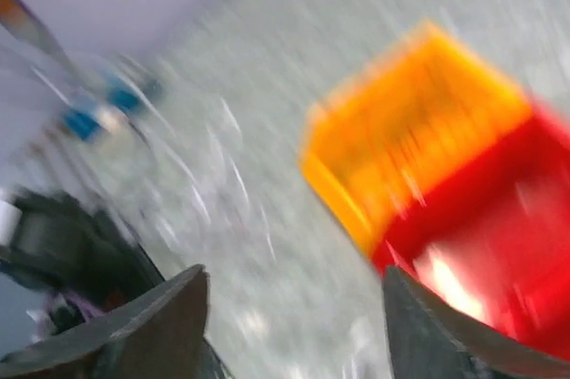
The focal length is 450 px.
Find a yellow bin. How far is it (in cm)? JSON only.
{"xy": [408, 121], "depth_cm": 47.1}
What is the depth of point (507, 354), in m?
0.078
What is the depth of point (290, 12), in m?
0.603
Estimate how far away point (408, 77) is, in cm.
44.0
